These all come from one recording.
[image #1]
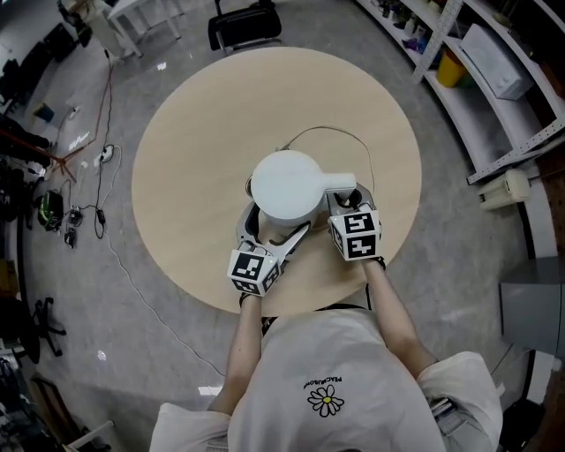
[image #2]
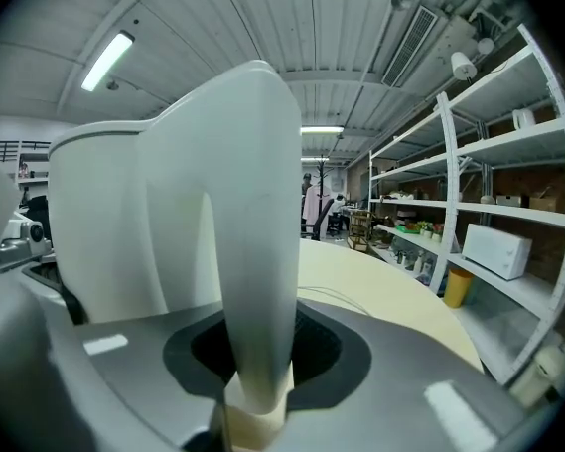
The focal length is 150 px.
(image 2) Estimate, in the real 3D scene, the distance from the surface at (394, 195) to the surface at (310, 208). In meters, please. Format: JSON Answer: {"answer_m": 1.41}
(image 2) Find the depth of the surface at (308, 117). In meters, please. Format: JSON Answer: {"answer_m": 3.10}
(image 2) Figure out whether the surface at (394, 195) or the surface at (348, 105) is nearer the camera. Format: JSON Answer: {"answer": "surface at (394, 195)"}
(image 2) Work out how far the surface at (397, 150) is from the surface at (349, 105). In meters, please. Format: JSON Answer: {"answer_m": 1.34}
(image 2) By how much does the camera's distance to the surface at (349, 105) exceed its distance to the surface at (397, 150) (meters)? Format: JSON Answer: {"answer_m": 0.40}
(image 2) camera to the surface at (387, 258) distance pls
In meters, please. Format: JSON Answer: {"answer_m": 1.99}
